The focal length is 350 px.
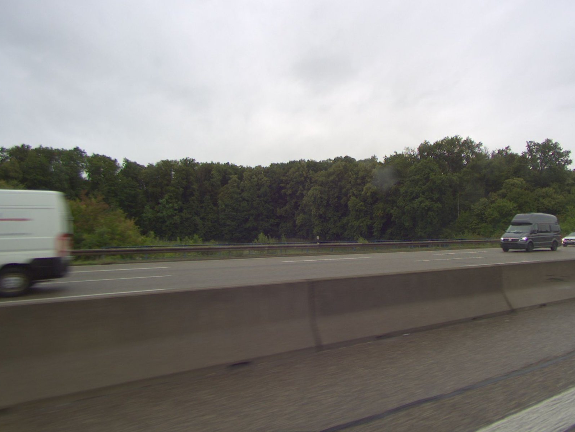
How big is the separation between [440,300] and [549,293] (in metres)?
3.18

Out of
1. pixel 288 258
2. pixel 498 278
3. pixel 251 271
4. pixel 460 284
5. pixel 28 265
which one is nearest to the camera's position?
pixel 460 284

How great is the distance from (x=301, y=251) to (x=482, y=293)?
18.8 m

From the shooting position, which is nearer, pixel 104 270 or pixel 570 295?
pixel 570 295

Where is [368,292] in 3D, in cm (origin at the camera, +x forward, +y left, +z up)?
(481, -112, -101)

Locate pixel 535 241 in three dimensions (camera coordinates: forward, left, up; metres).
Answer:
(26.12, -19.09, -1.87)

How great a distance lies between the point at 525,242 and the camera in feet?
86.2

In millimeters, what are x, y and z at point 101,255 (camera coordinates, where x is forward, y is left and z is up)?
(9413, 4785, -970)

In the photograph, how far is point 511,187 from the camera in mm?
75730

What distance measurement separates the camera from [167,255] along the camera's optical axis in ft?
33.2

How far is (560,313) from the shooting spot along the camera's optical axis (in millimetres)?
5732

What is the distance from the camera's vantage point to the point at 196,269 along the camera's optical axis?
13.4 m

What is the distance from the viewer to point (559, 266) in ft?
23.7

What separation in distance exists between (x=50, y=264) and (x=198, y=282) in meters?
3.47

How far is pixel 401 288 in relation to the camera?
5.14 meters

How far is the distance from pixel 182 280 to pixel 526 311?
323 inches

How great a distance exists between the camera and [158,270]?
10.0 metres

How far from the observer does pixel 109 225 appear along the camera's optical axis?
9.56 metres

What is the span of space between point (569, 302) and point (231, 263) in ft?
41.9

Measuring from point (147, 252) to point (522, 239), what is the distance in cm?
2775

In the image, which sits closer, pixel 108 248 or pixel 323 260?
pixel 108 248

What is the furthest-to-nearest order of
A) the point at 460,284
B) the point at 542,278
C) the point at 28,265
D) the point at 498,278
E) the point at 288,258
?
the point at 288,258
the point at 28,265
the point at 542,278
the point at 498,278
the point at 460,284
